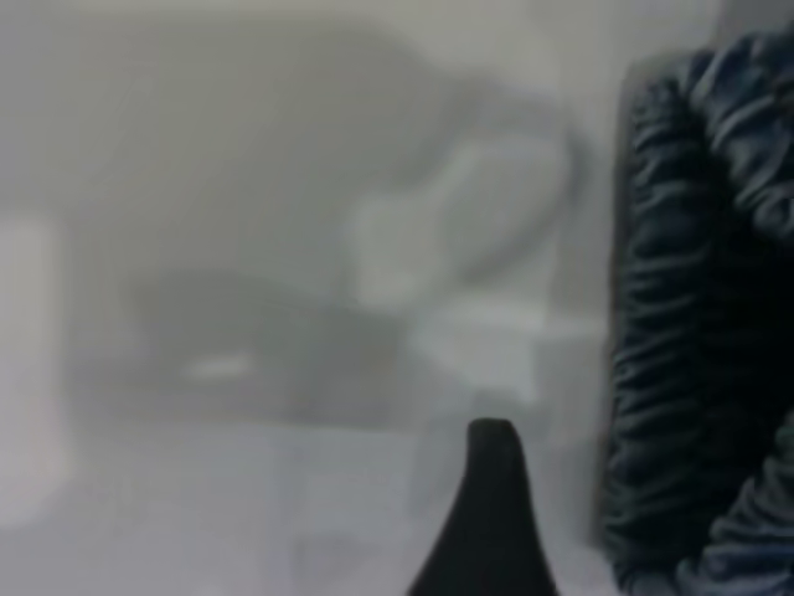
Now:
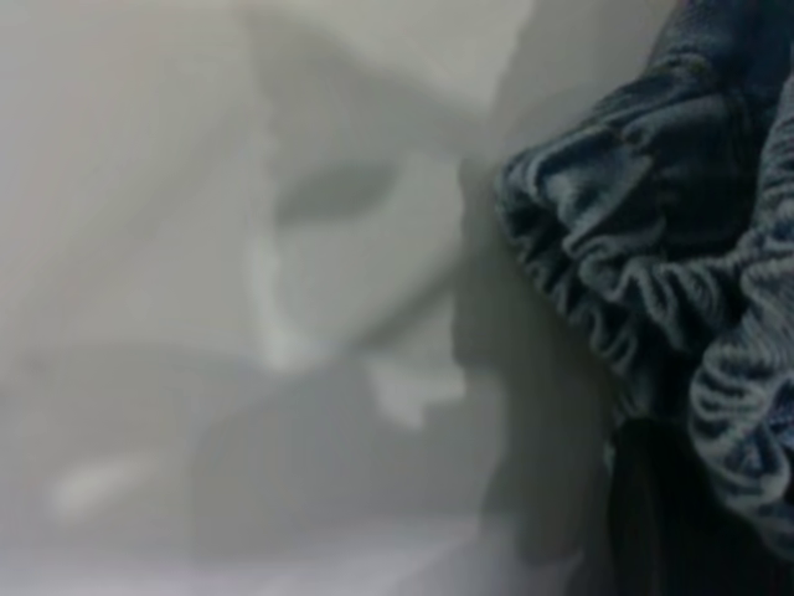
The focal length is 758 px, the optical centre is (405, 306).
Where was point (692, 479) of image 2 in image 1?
on the gripper
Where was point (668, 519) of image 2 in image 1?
on the gripper
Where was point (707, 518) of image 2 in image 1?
on the gripper
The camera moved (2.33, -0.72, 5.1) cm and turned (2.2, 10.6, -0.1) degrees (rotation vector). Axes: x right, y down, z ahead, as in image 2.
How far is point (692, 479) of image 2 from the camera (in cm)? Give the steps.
Match in image 1: it moves with the camera, so can't triangulate
Depth ~ 10.6 cm
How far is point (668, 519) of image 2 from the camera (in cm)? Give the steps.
Match in image 1: it moves with the camera, so can't triangulate
Depth ~ 9.6 cm
